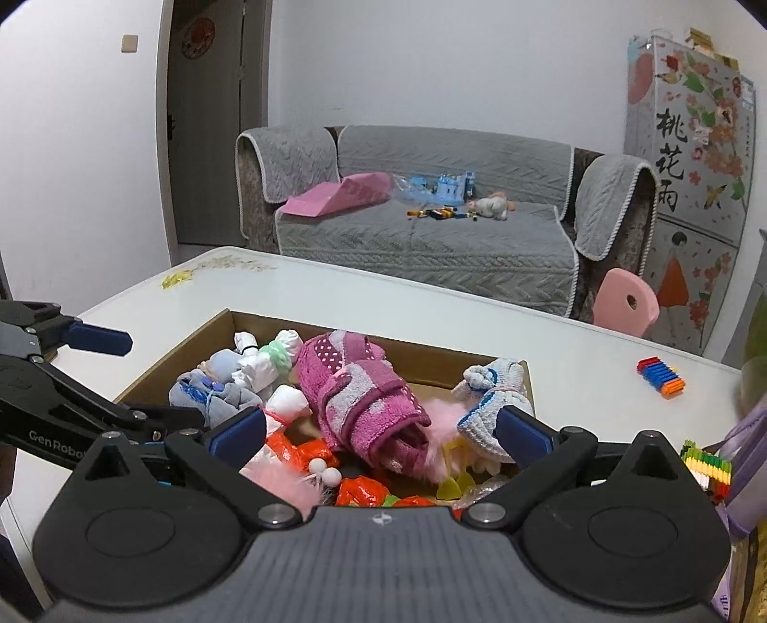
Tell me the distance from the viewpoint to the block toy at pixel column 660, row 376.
34.7 centimeters.
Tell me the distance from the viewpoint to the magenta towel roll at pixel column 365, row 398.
22.5 centimeters.
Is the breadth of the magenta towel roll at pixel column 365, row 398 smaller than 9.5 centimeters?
Yes.
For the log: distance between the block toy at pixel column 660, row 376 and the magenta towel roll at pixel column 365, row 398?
38.2 centimeters.
